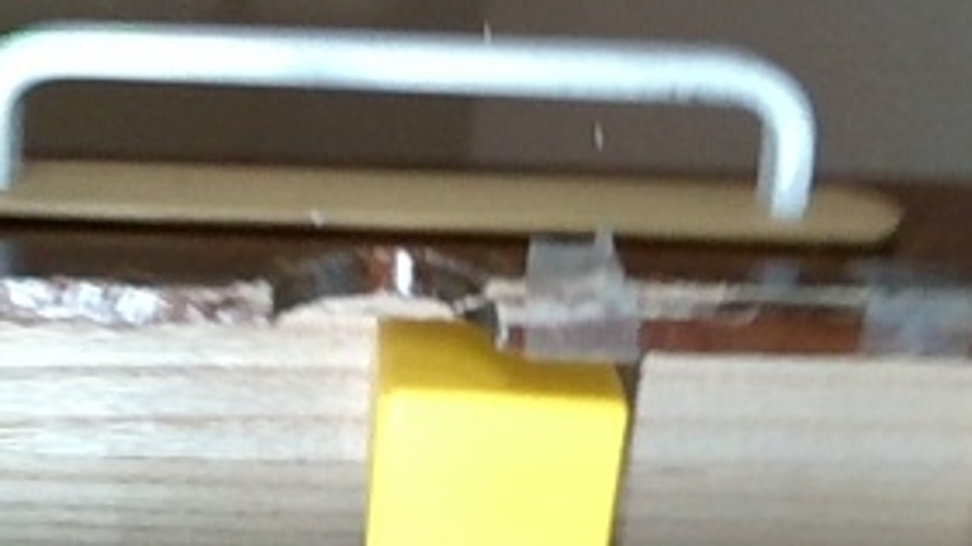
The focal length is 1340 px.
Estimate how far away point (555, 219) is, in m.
0.263
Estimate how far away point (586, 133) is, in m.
0.429
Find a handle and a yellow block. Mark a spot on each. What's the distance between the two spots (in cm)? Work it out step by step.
Handle: at (351, 60), depth ≈ 25.8 cm
Yellow block: at (496, 447), depth ≈ 28.4 cm
Gap across the image ≈ 8.5 cm
Depth gap = 28.4 − 25.8 = 2.6 cm
Distance = √(gap across the image² + depth gap²) = √(8.5² + 2.6²) = 8.9 cm
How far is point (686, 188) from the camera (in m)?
0.280
